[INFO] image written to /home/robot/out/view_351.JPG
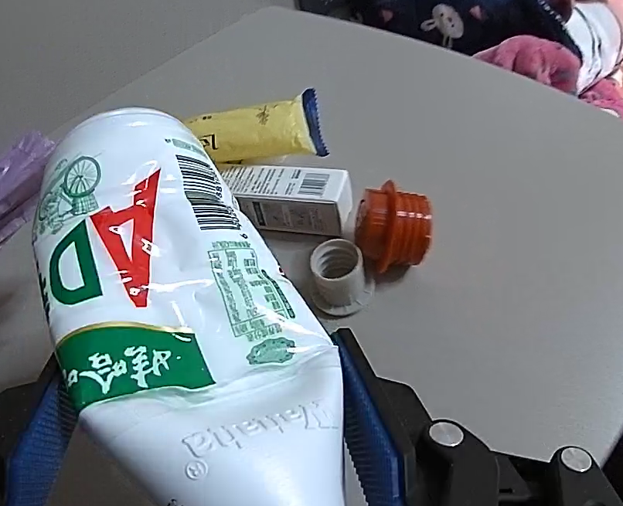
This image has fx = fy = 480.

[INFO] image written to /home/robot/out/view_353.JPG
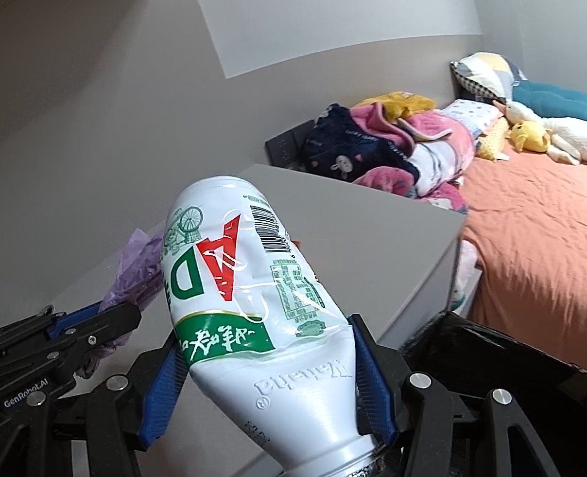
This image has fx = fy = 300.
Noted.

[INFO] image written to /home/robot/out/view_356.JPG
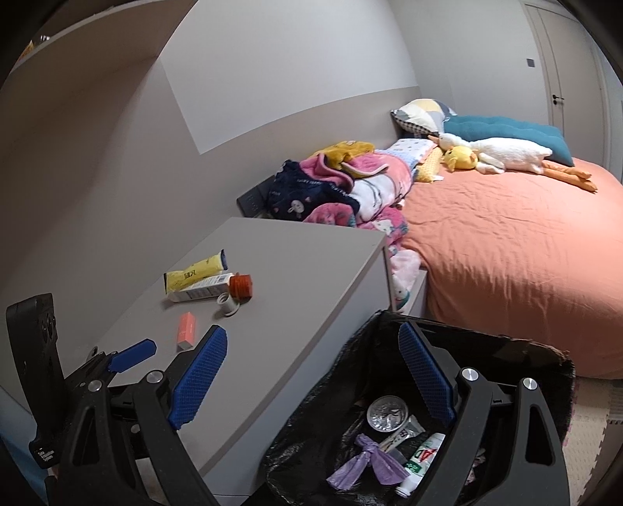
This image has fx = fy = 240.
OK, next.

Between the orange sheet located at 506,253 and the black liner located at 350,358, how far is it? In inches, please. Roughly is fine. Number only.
25
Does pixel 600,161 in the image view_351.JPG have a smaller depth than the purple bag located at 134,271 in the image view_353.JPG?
No.
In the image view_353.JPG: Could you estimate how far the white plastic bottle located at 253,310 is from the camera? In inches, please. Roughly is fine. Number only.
4
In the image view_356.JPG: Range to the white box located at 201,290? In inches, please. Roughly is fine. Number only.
16
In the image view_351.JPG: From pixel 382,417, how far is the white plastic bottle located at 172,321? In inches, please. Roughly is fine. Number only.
2
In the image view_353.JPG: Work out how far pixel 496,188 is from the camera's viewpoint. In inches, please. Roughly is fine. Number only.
33
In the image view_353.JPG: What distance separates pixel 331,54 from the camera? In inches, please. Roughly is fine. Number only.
29
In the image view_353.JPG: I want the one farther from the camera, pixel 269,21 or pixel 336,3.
pixel 336,3
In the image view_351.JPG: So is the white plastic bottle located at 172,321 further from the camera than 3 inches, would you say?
Yes.
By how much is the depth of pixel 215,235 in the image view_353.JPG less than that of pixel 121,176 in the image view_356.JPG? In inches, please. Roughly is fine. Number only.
12
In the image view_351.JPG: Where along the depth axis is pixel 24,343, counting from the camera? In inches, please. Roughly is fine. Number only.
10
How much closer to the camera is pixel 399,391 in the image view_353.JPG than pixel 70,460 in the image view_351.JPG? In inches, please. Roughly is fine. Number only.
5
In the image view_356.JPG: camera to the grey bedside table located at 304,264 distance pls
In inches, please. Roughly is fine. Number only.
15
